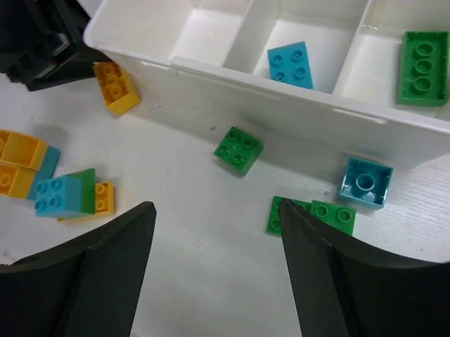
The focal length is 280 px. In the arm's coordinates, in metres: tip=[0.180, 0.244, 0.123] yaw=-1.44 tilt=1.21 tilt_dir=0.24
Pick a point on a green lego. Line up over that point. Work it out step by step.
Green lego: at (424, 68)
Where the gripper would land: (254, 227)
Offset right in the image: about 0.151 m
Offset up in the image: about 0.120 m
Image right, in the arm's axes = (cos(yaw), sin(yaw)) = (cos(-1.44), sin(-1.44)) = (0.130, -0.991)
Image up, in the arm's axes = (-sin(yaw), cos(yaw)) = (0.991, 0.130)
Move = offset right * image right + offset up * image up = 0.151 * (0.130, -0.991) + 0.120 * (0.991, 0.130) = (0.139, -0.134) m
Goal = tip + move = (0.180, 0.244) + (0.139, -0.134) = (0.319, 0.110) m
Length of the move = sqrt(0.139^2 + (-0.134)^2) = 0.193 m
Lined up before the move (within 0.02 m)? 0.193 >= 0.02, so no
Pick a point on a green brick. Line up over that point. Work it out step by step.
Green brick: at (339, 217)
Where the gripper would land: (254, 227)
Offset right in the image: about 0.068 m
Offset up in the image: about 0.001 m
Image right, in the arm's axes = (cos(yaw), sin(yaw)) = (cos(-1.44), sin(-1.44)) = (0.130, -0.991)
Image up, in the arm's axes = (-sin(yaw), cos(yaw)) = (0.991, 0.130)
Move = offset right * image right + offset up * image up = 0.068 * (0.130, -0.991) + 0.001 * (0.991, 0.130) = (0.010, -0.067) m
Goal = tip + move = (0.180, 0.244) + (0.010, -0.067) = (0.190, 0.177) m
Length of the move = sqrt(0.010^2 + (-0.067)^2) = 0.068 m
Lined up before the move (within 0.02 m)? 0.068 >= 0.02, so no
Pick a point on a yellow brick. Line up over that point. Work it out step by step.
Yellow brick: at (119, 93)
Where the gripper would land: (254, 227)
Offset right in the image: about -0.134 m
Offset up in the image: about 0.145 m
Image right, in the arm's axes = (cos(yaw), sin(yaw)) = (cos(-1.44), sin(-1.44)) = (0.130, -0.991)
Image up, in the arm's axes = (-sin(yaw), cos(yaw)) = (0.991, 0.130)
Move = offset right * image right + offset up * image up = -0.134 * (0.130, -0.991) + 0.145 * (0.991, 0.130) = (0.126, 0.152) m
Goal = tip + move = (0.180, 0.244) + (0.126, 0.152) = (0.306, 0.396) m
Length of the move = sqrt(0.126^2 + 0.152^2) = 0.197 m
Lined up before the move (within 0.02 m)? 0.197 >= 0.02, so no
